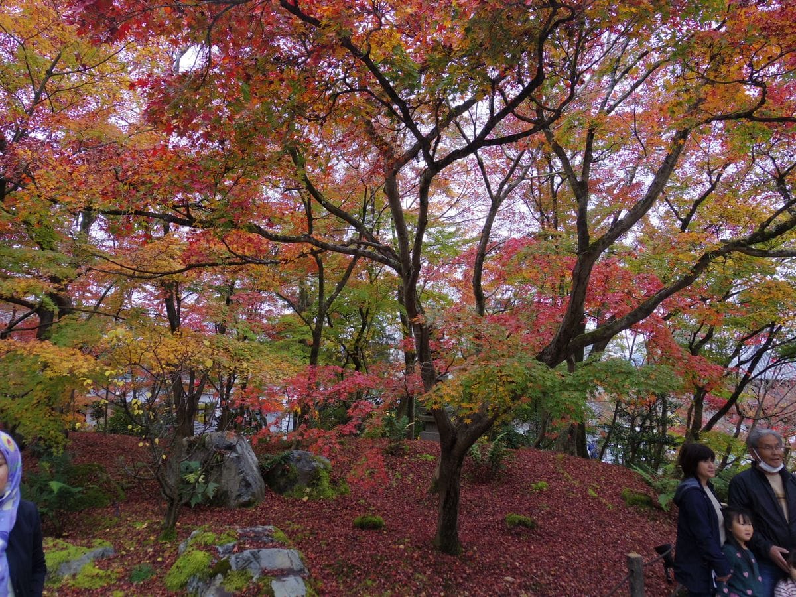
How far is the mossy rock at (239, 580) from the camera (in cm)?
438.7
